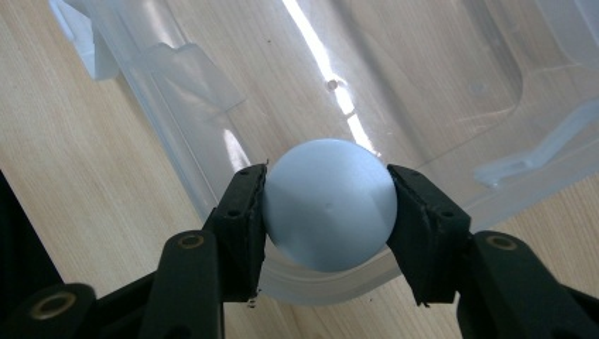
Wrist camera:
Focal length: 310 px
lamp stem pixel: not visible
pale blue ball (x, y): (328, 205)
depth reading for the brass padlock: no brass padlock in view
